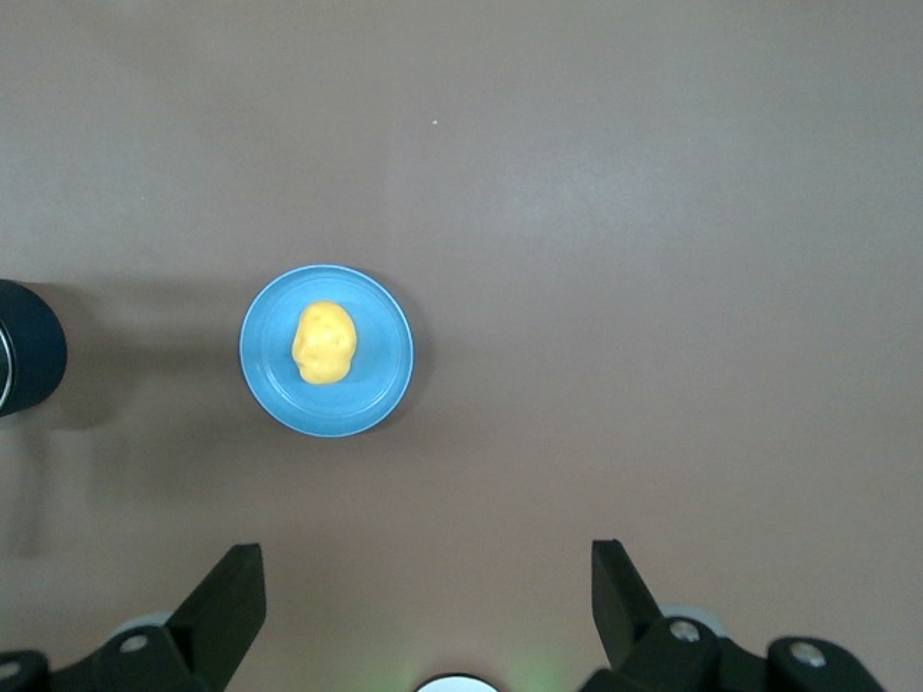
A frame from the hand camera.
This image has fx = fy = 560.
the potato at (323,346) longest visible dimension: 9 cm
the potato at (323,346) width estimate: 7 cm
